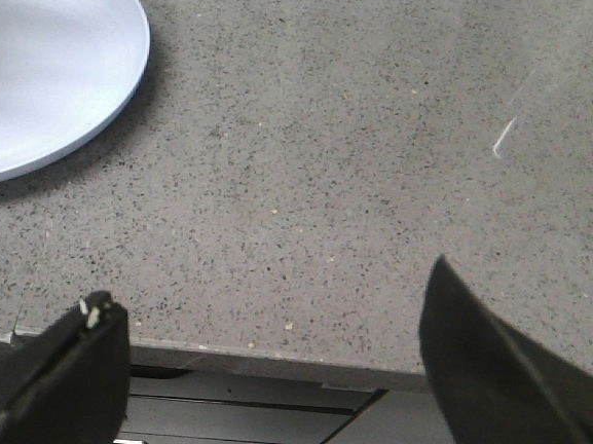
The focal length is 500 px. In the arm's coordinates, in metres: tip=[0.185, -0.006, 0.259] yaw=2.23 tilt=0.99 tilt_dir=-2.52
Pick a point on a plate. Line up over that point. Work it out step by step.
Plate: pixel (43, 35)
Where the gripper would land: below the picture
Offset right in the picture: about -0.160 m
Offset up in the picture: about 0.274 m
Picture right, in the arm's axes = (cos(yaw), sin(yaw)) = (cos(2.23), sin(2.23)) = (-0.612, 0.790)
Picture up, in the arm's axes = (-sin(yaw), cos(yaw)) = (-0.790, -0.612)
Move = offset right * picture right + offset up * picture up = -0.160 * (-0.612, 0.790) + 0.274 * (-0.790, -0.612) = (-0.119, -0.294) m
New position = tip + move = (0.185, -0.006) + (-0.119, -0.294) = (0.066, -0.300) m
Distance to move = sqrt((-0.119)^2 + (-0.294)^2) = 0.317 m
Lined up before the move (within 0.02 m)? 0.317 >= 0.02, so no
